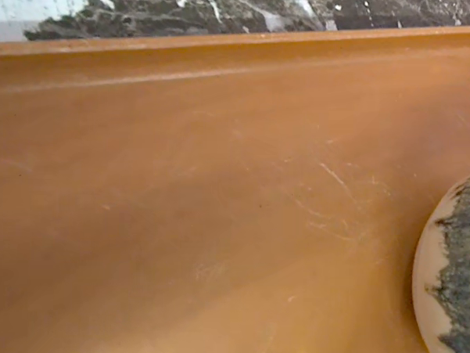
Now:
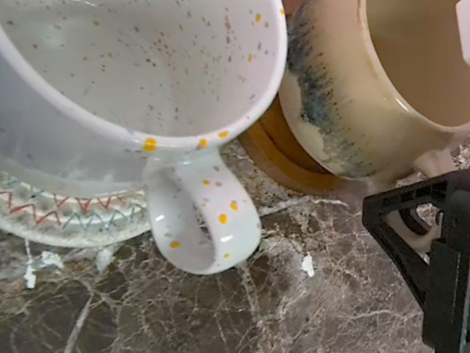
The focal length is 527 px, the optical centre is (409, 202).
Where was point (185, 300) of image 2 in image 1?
out of view
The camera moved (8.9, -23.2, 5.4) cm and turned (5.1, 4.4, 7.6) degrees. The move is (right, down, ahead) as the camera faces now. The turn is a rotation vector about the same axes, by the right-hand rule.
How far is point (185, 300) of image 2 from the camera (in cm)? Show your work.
In image 1: out of view, so can't triangulate
Depth by eye ≈ 24.5 cm
